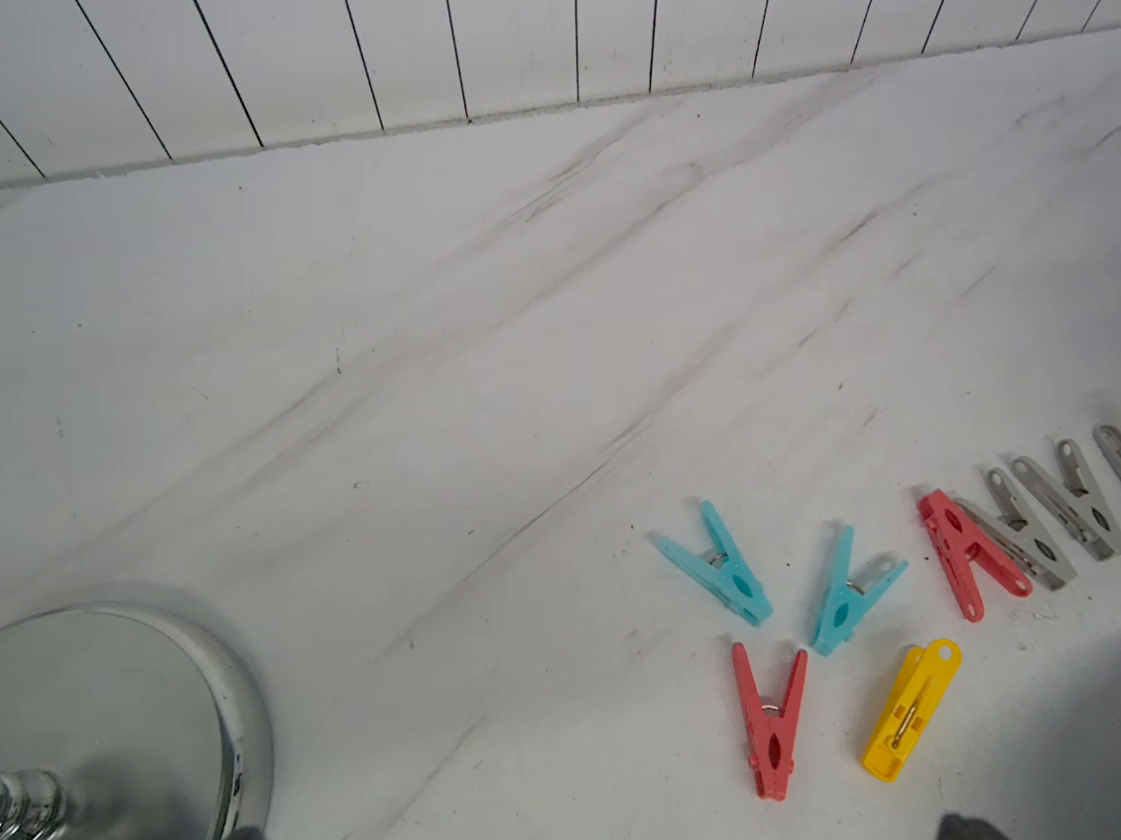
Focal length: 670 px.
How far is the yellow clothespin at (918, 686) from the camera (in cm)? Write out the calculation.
Physical size: about 5.6 cm
Edges: (872, 773), (944, 640)
Size in the image = sqrt((944 - 872)^2 + (773 - 640)^2) = 151 px
Depth = focal length * physical size / size in the image = 670 * 5.6 / 151 = 24.8 cm
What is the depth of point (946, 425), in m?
0.332
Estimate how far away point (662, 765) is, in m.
0.262
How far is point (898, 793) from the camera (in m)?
0.260
